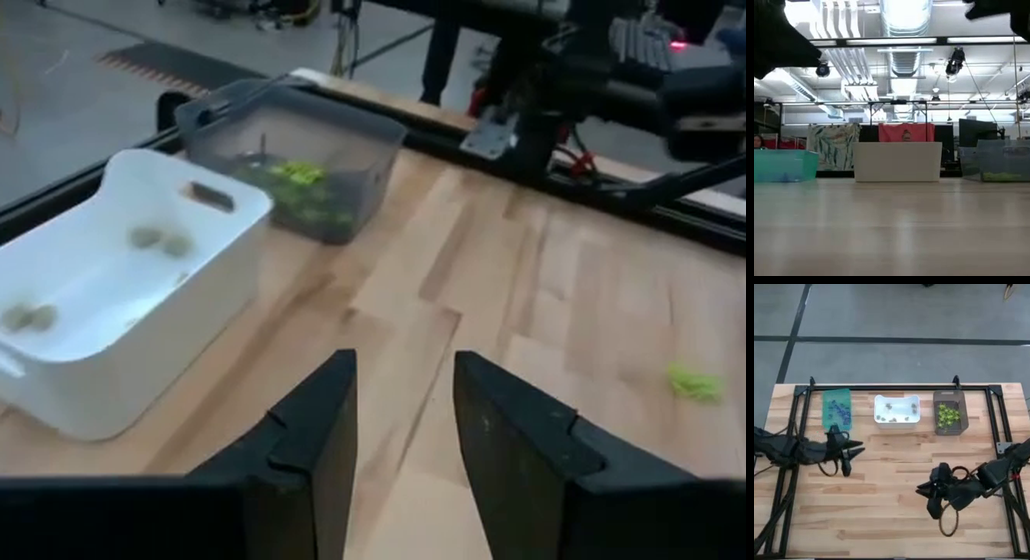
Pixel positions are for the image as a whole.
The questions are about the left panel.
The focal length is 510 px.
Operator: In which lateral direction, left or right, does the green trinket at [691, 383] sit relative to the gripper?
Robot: I'm going with right.
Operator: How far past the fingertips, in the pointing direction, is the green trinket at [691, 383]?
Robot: Around 0.252 m forward.
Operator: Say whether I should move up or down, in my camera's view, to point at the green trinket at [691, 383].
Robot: Down.
